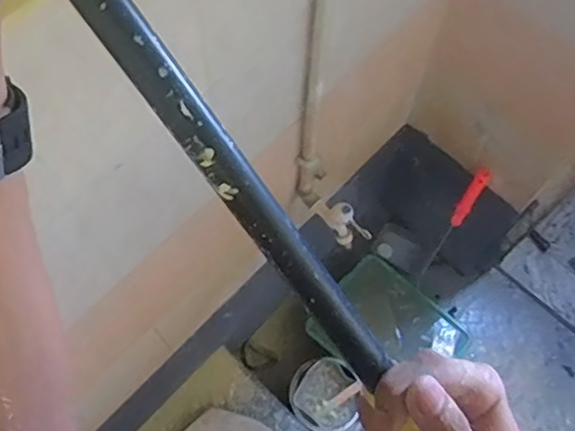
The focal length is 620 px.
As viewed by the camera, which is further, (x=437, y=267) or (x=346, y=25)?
(x=437, y=267)

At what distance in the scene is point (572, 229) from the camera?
6.829 ft

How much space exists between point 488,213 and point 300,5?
3.541ft

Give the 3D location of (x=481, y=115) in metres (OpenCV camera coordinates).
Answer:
(0.428, -0.220, 1.358)

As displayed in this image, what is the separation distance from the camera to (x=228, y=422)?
59.35 inches

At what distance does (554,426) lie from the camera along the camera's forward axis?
1813 mm

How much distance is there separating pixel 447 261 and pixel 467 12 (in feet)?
3.107

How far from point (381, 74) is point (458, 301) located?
2.814 ft

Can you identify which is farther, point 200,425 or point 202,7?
point 200,425

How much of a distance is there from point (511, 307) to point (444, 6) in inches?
43.02

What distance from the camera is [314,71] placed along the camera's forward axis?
0.851m

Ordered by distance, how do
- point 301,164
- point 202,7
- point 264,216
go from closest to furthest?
point 264,216, point 202,7, point 301,164

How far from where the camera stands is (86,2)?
221 mm

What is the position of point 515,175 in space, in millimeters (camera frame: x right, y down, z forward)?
(537, -95, 1451)

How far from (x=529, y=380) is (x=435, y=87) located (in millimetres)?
1004

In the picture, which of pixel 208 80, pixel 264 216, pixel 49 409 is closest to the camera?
pixel 264 216

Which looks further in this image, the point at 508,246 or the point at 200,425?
the point at 508,246

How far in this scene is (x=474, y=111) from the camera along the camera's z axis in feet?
4.456

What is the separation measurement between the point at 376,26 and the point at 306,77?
499 millimetres

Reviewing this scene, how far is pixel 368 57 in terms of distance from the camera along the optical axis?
4.374 ft

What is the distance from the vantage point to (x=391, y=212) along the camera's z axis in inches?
76.26

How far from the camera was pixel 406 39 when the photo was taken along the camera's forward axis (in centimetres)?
128.0

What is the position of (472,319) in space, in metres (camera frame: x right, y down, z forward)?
(0.573, 0.324, 1.905)
